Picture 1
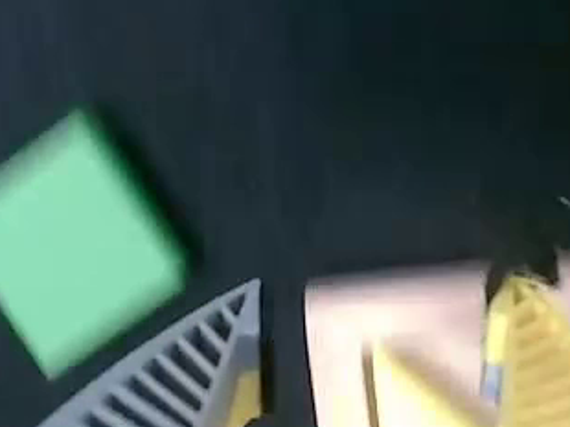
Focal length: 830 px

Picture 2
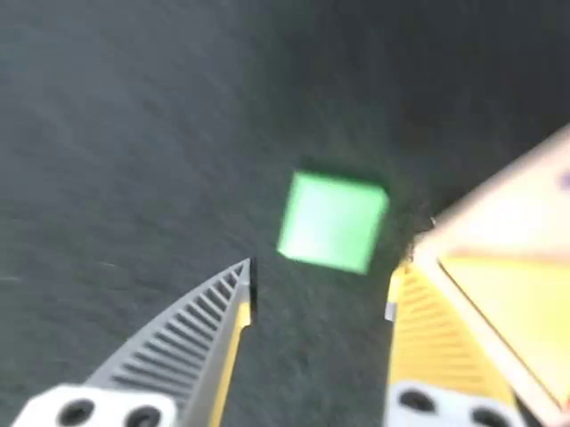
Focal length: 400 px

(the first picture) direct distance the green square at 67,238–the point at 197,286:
0.027 metres
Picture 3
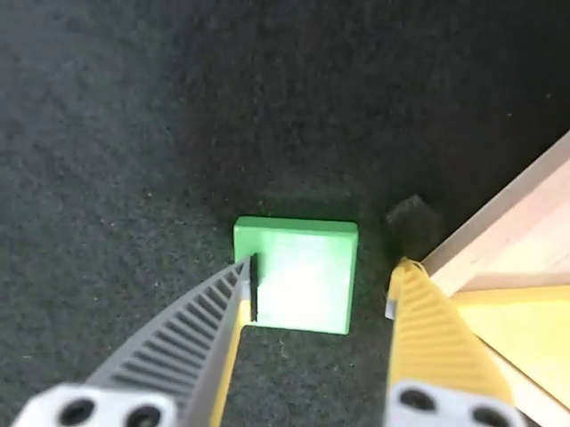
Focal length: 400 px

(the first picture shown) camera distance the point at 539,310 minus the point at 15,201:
-0.045 metres
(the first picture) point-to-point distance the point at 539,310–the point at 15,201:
0.100 metres
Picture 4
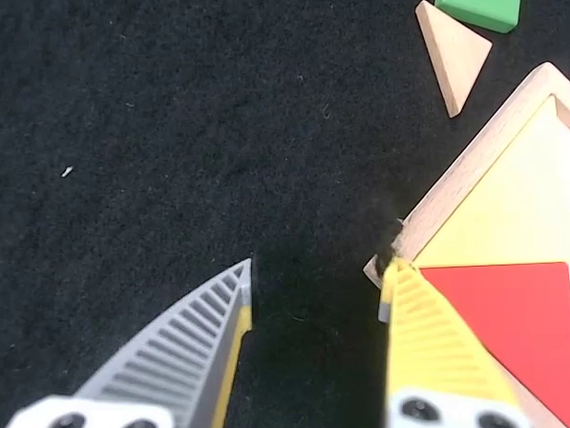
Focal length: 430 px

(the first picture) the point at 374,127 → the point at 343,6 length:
0.023 metres
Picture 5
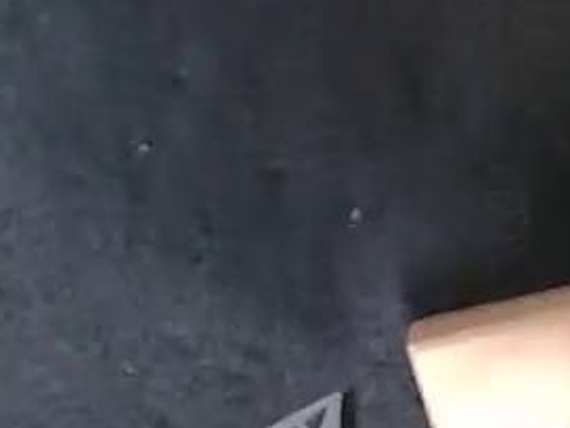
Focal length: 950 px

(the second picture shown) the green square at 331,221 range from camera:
0.162 metres
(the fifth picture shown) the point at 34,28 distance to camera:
0.127 metres
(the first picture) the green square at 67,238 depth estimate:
0.162 metres
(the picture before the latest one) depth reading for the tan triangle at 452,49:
0.178 metres
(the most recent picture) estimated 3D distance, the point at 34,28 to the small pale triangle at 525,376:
0.076 metres
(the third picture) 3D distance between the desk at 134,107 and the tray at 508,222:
0.099 metres
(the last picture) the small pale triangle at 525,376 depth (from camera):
0.117 metres
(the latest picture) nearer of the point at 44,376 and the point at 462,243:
The point at 462,243
